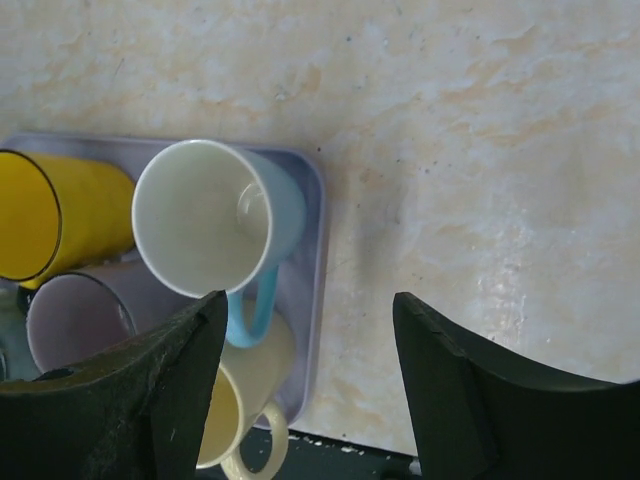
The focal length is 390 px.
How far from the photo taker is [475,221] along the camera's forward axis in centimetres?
26.8

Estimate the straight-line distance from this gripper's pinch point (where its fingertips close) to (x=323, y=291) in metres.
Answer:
0.152

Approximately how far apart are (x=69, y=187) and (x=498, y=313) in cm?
30.2

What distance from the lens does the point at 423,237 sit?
0.912 feet

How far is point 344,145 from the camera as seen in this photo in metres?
0.284

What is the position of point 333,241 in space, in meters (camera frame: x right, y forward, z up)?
(0.010, 0.294, 0.001)

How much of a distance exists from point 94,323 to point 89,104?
185 millimetres

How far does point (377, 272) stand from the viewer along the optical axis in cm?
28.9

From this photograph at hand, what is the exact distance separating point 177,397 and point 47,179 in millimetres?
218

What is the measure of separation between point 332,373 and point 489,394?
0.252 metres

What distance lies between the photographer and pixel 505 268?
0.267 metres

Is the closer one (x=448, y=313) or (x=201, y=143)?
(x=201, y=143)

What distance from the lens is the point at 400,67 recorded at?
10.57 inches

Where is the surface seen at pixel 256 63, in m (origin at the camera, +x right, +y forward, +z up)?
(-0.048, 0.293, 0.135)

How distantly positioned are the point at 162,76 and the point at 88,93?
0.073m

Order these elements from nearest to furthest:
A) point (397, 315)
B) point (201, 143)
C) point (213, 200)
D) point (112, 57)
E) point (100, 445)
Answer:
point (100, 445) → point (397, 315) → point (201, 143) → point (213, 200) → point (112, 57)

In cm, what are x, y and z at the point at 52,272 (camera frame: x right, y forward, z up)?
(-18.0, 26.0, -2.0)

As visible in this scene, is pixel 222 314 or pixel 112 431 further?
pixel 222 314

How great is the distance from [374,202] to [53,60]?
30.3cm

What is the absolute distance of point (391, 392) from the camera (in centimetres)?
29.6

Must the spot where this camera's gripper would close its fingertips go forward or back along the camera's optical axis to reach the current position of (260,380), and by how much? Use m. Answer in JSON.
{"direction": "forward", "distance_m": 0.094}

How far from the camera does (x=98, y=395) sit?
0.199 feet

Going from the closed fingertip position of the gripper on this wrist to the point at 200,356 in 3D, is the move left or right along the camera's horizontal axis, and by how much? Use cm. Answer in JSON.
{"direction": "left", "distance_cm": 3.1}

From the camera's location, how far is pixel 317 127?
0.942ft

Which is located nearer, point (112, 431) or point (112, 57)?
point (112, 431)

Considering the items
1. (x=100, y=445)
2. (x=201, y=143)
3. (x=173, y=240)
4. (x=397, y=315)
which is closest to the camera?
(x=100, y=445)

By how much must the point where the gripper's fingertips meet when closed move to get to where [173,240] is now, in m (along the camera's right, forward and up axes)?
(-0.081, 0.078, 0.022)
